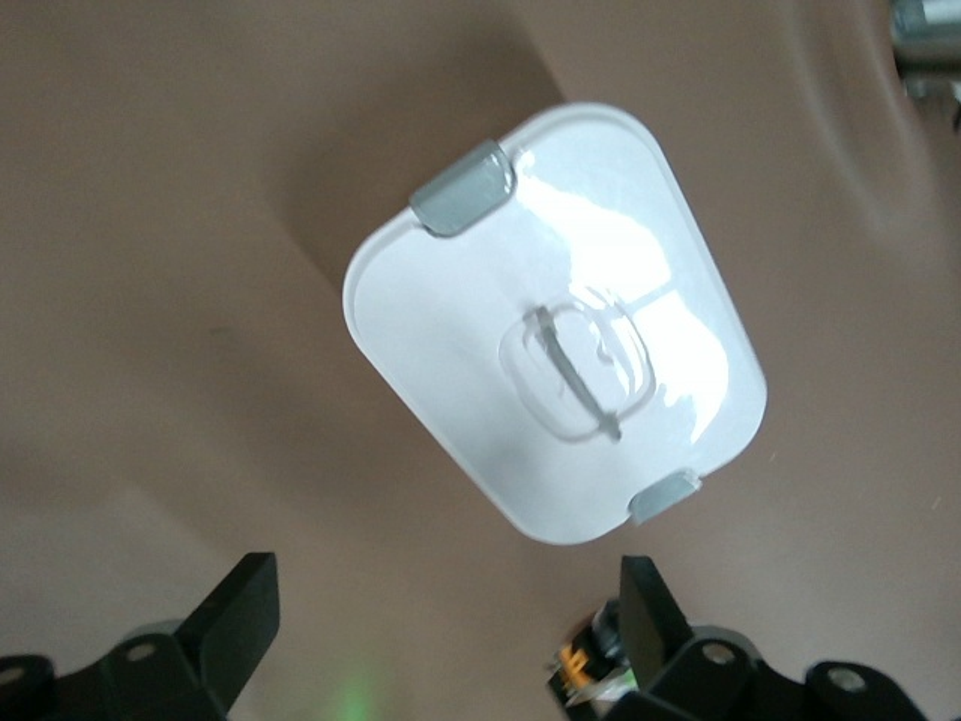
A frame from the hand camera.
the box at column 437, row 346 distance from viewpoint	40.3 centimeters
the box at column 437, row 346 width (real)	23.9 centimeters
